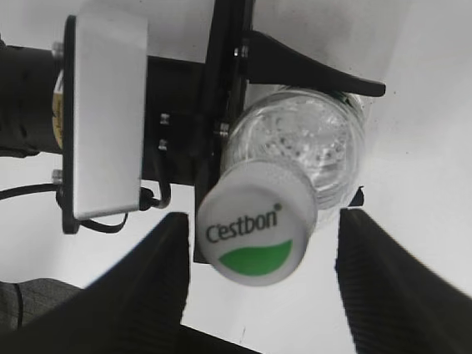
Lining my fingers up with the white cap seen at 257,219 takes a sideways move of 0.002 meters left.
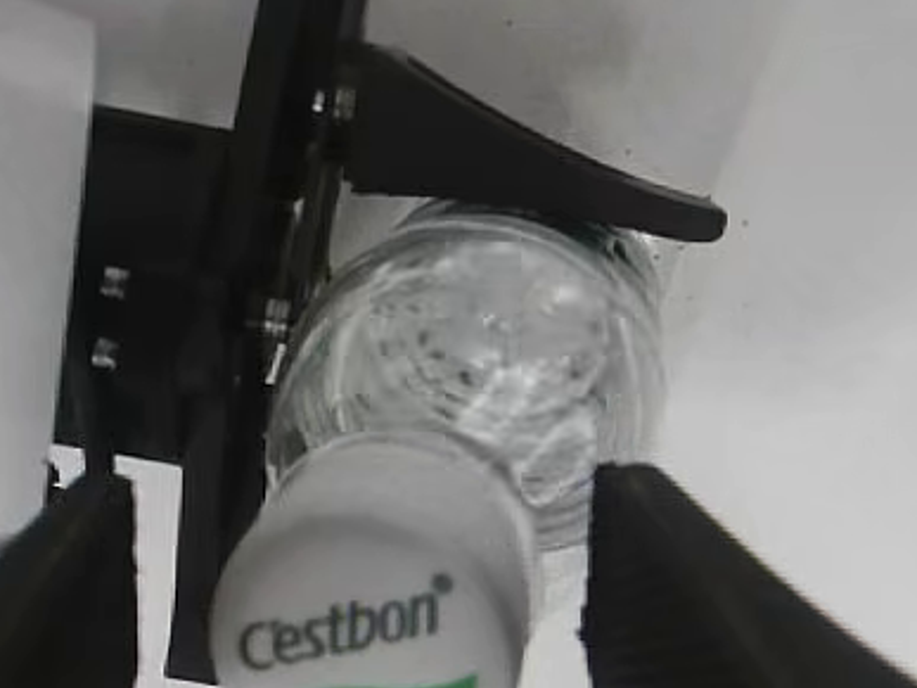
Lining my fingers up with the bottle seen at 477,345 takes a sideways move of 0.017 meters right.
